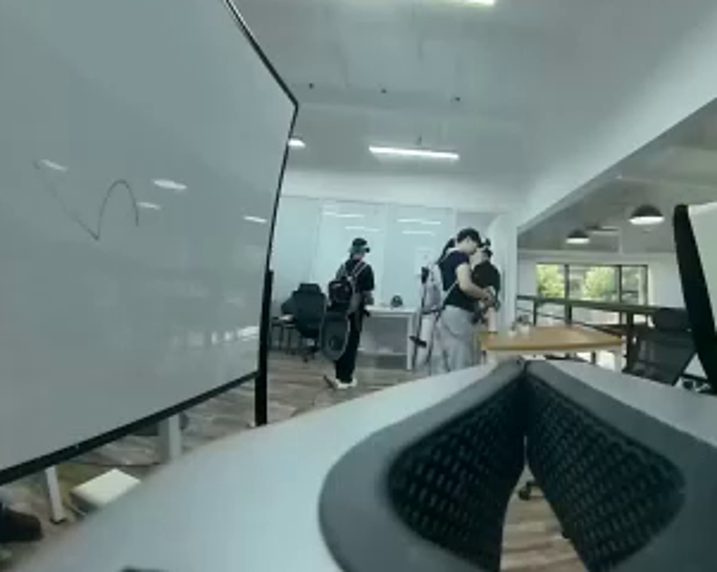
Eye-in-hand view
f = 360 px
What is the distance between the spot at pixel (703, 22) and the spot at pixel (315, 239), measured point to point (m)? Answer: 5.406 m
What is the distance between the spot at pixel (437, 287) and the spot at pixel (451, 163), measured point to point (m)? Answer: 3.260 m
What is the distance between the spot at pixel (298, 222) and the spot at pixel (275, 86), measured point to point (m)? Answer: 4.691 m
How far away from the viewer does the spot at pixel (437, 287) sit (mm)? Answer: 2731 mm
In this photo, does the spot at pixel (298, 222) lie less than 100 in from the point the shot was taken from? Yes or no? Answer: no
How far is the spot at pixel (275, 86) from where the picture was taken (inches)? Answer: 43.6 in
